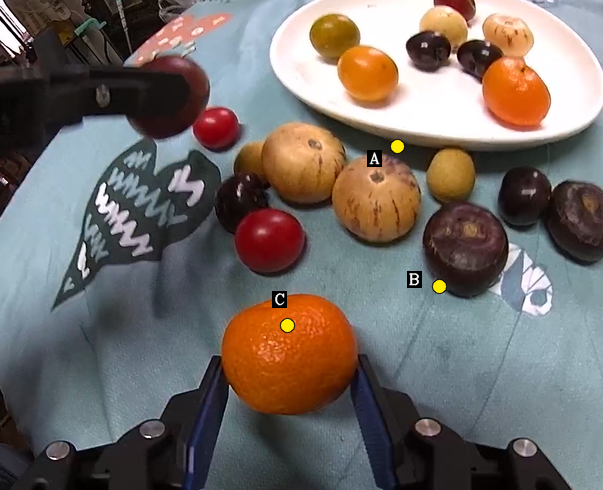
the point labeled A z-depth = 18.8 cm
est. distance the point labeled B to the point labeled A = 8.9 cm
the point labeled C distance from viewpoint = 9.9 cm
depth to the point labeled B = 14.3 cm
